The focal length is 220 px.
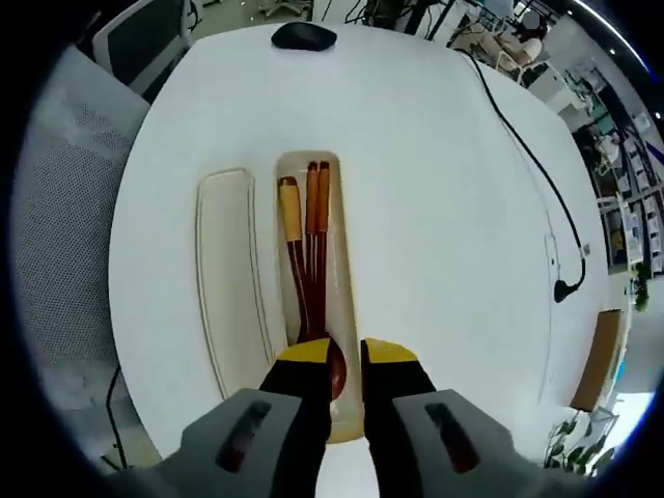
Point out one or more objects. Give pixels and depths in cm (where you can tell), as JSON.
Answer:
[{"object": "wooden spoon", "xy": [296, 259], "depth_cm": 15.9}, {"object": "mouse", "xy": [304, 36]}]

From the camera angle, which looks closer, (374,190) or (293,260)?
(293,260)

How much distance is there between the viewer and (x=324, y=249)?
0.164 metres

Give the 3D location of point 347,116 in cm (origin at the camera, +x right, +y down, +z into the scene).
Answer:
(0.3, -13.1, 20.3)

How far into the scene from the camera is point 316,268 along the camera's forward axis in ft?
0.528

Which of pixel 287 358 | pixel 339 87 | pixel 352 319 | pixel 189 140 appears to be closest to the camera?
pixel 287 358

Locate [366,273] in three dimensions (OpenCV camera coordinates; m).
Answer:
(0.018, 0.025, 0.174)

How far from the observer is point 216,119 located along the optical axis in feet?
0.591

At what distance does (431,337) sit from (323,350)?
0.128 m

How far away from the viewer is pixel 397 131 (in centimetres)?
21.0

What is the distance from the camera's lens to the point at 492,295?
0.631 feet

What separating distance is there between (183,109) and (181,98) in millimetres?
32

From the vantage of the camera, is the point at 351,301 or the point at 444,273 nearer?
the point at 351,301

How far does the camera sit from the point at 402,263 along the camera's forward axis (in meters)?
0.181

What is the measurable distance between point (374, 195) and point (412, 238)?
5.0cm

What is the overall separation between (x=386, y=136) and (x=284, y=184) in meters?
0.116

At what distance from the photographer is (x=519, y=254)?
0.211 metres

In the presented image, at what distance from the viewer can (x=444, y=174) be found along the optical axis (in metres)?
0.209
